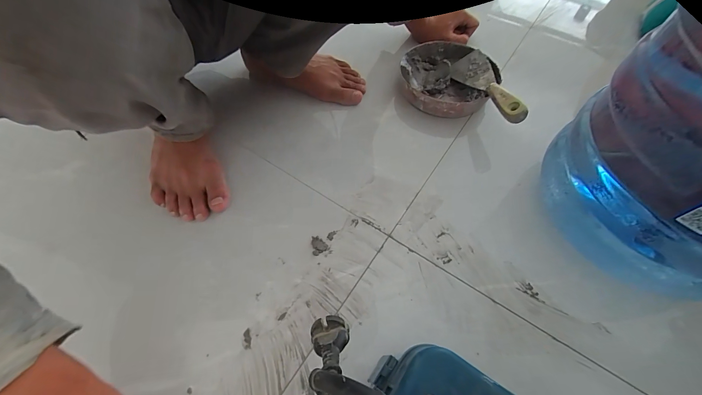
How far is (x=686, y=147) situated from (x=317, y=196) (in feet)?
1.269

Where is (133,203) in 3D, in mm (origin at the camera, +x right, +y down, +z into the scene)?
(-317, 8, 442)

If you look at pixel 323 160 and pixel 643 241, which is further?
pixel 323 160

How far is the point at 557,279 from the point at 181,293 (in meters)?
0.521

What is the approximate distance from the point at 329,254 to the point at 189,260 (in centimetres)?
18.6

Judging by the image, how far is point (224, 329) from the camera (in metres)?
0.358

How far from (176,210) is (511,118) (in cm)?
50.2

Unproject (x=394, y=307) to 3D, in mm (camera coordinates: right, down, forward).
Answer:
(53, 134, 370)

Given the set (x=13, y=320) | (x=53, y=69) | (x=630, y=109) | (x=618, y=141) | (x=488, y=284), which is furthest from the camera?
(x=488, y=284)

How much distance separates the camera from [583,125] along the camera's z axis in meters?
0.361

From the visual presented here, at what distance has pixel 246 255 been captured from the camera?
1.327 feet

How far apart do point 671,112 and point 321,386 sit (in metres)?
0.359

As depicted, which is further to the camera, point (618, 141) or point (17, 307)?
point (618, 141)

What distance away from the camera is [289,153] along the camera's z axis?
1.598ft

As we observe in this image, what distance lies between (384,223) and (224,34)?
0.332m

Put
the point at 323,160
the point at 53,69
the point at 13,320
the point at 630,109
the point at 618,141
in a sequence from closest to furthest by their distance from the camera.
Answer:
the point at 53,69 < the point at 13,320 < the point at 630,109 < the point at 618,141 < the point at 323,160

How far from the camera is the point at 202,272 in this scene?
39.2 cm

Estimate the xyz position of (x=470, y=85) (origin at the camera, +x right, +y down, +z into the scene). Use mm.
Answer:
(210, -197, 532)

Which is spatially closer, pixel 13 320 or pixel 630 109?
pixel 13 320

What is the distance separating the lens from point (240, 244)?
0.411m

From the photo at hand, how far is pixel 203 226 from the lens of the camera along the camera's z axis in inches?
16.67

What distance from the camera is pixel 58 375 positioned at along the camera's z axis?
242mm

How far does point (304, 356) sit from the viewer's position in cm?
34.4
